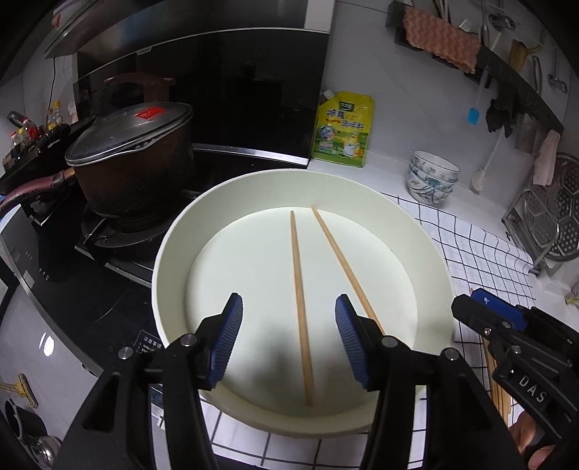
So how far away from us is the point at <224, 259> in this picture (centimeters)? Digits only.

24.2

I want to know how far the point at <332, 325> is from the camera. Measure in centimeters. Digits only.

20.3

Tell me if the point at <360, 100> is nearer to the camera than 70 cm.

yep

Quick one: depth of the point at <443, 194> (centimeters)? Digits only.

37.5

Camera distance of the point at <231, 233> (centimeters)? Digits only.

26.9

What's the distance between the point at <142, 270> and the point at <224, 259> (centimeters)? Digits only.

11.7

